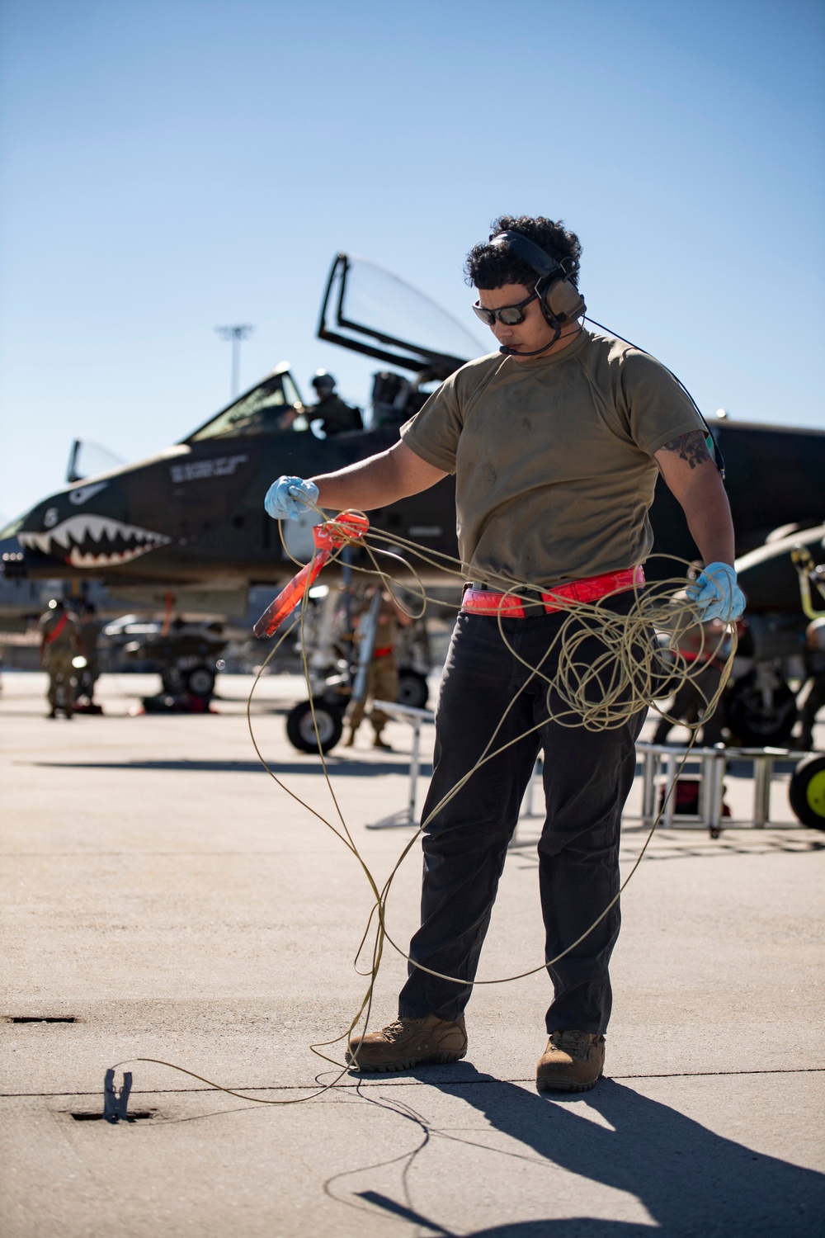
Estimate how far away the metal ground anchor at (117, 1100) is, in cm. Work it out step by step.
Edges: (114, 1069), (107, 1121)
Actual size ≈ 11.2 cm
Apparent size = √((114 − 107)² + (1121 − 1069)²) = 52 px
Focal length ≈ 1160 px
Distance from the camera = focal length × actual size ÷ apparent size = 1160 × 11.2 ÷ 52 = 249.8 cm
